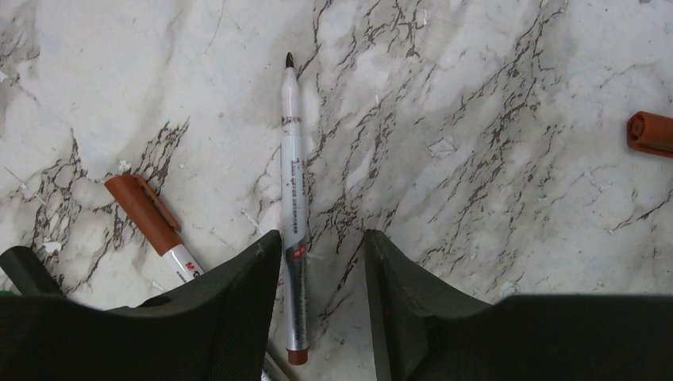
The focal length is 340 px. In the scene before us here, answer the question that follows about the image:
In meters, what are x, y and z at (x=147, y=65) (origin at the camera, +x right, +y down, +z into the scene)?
(-0.089, -0.060, 0.158)

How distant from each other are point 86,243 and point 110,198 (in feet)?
0.085

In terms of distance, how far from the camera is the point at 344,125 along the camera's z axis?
15.2cm

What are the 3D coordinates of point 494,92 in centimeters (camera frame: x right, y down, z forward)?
(6.6, -4.3, 14.5)

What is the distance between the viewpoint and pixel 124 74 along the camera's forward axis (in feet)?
0.522

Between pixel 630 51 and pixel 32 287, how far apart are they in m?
0.282

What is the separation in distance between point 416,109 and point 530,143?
50mm

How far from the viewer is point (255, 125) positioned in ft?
0.509

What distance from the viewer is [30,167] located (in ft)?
0.545

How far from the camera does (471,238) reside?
0.490ft

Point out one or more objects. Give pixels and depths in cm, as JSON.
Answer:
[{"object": "uncapped pen", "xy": [292, 198], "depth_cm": 15.4}, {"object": "desk", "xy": [493, 95], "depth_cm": 14.5}]

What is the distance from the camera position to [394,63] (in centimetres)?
14.8

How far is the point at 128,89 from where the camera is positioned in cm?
16.0

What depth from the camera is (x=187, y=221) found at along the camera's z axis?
16.0cm

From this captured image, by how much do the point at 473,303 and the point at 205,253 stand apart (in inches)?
4.99
